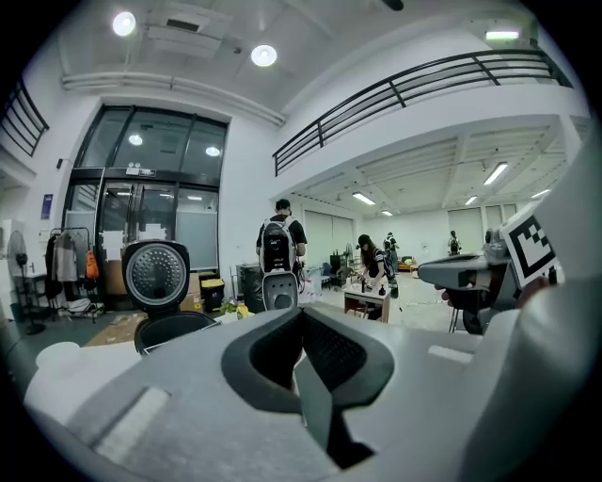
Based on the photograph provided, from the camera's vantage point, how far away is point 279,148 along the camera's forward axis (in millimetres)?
3260

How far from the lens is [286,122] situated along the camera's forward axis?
3314mm

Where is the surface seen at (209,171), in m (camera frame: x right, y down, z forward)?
(-2.061, -1.545, 2.759)

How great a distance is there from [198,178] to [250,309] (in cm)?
284.0

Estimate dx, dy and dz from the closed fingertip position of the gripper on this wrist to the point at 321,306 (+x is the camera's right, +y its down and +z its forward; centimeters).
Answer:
(44.7, 134.9, 266.0)

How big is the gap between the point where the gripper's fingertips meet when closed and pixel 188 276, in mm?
595

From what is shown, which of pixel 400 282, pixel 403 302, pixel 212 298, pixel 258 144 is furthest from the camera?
pixel 400 282

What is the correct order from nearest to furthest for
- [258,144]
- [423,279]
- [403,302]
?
[423,279], [403,302], [258,144]

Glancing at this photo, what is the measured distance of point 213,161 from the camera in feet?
9.28

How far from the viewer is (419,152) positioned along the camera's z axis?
5.632 ft

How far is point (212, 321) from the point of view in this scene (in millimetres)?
414

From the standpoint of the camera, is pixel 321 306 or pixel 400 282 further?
pixel 400 282

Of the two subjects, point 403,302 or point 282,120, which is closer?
point 403,302

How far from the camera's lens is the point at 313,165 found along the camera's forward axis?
2.32 m

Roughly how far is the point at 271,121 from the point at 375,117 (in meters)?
3.06

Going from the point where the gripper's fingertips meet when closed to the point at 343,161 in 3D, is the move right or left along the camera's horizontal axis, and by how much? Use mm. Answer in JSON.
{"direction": "right", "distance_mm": 648}

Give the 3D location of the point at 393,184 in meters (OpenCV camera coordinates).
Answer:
(2.377, -1.366, 3.069)

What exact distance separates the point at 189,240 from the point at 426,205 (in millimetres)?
7607

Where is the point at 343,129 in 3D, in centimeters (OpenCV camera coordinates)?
(76.6, -189.2, 203.0)

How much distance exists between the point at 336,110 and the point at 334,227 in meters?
3.78

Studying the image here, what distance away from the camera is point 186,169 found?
241.1cm

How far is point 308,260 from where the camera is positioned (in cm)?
420.6

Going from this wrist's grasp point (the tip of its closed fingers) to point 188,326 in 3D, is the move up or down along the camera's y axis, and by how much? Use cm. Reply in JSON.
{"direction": "down", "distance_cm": 26.2}

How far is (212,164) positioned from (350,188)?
11.310 ft

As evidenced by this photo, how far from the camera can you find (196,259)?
254.2cm

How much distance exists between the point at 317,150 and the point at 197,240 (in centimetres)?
293.5
